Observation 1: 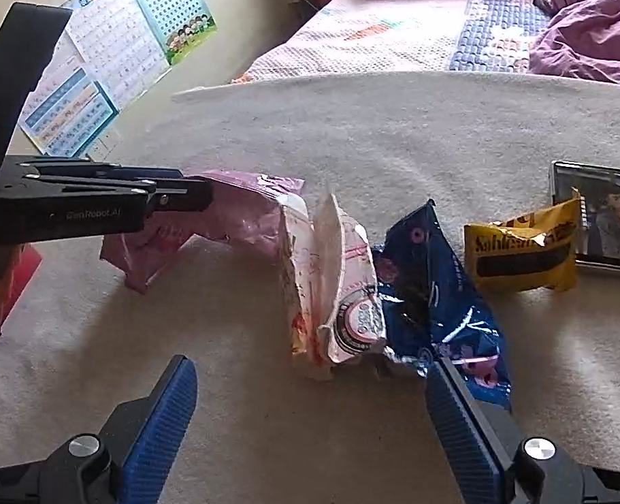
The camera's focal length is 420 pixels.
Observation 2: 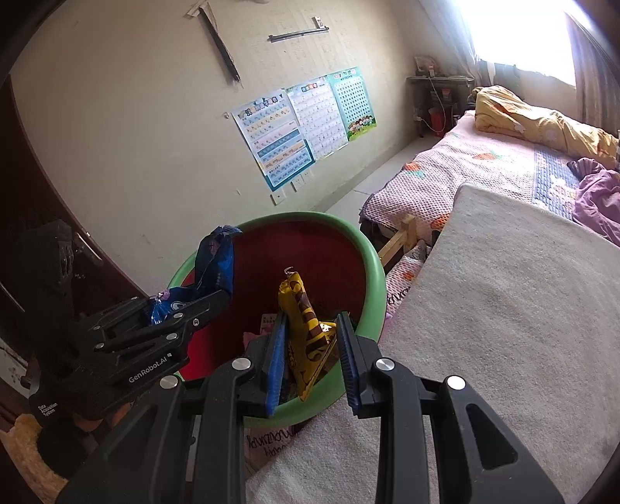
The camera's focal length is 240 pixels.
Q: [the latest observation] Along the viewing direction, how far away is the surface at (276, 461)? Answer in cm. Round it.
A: 16
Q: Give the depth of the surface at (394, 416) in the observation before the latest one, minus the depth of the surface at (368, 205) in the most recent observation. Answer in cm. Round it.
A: -70
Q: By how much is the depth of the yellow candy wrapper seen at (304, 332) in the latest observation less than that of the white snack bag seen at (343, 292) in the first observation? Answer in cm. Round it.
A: 6
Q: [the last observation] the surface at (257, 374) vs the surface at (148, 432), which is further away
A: surface at (257, 374)
